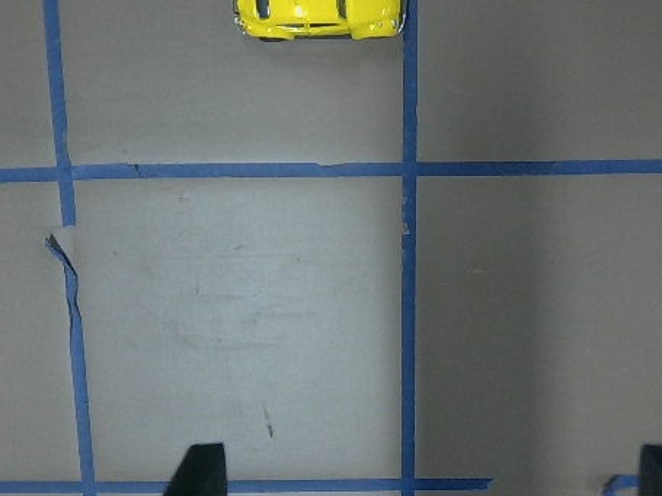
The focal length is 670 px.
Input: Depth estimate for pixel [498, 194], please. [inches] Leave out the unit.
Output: 18.4
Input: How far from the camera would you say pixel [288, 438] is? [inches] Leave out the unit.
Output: 20.3
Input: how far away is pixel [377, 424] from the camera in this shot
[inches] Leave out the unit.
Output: 20.0
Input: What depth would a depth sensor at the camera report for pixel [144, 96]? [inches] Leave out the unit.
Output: 18.5
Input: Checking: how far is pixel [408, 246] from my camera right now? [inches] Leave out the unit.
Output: 18.9
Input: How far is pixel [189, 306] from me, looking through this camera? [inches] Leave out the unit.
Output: 19.6
